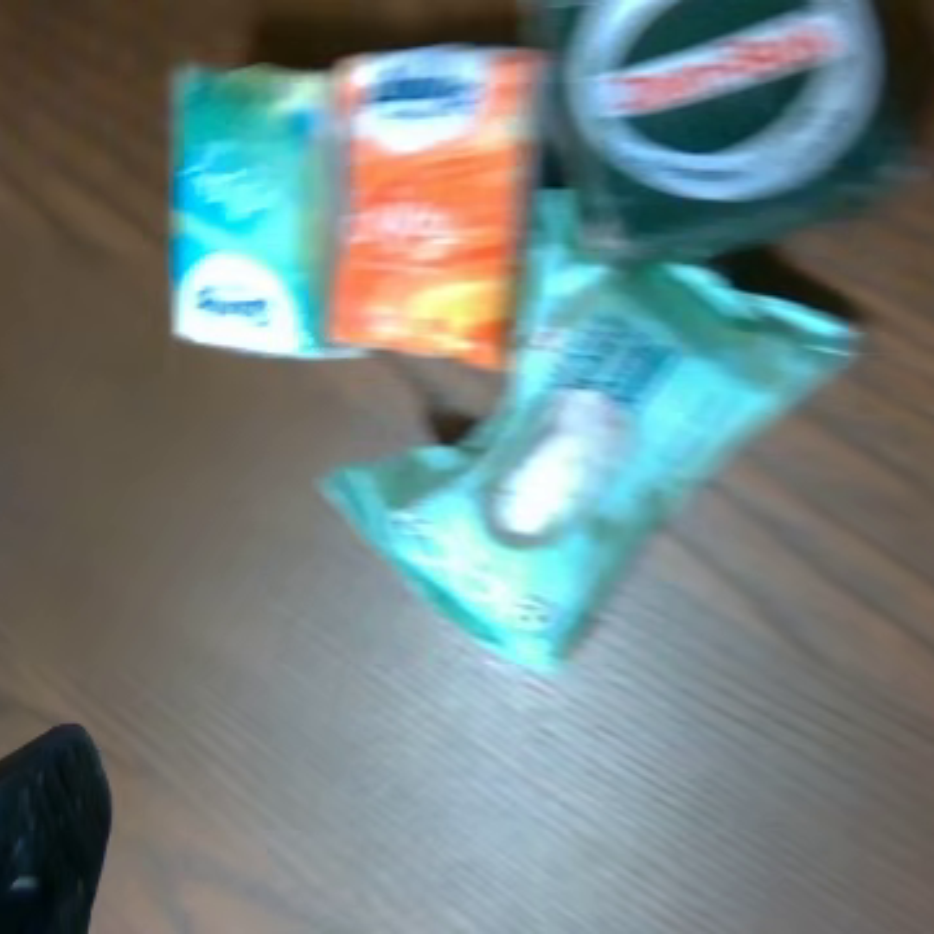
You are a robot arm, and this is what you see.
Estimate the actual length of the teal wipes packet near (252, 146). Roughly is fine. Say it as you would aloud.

seventy-two millimetres

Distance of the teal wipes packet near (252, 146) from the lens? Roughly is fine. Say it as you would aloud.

two hundred fifteen millimetres

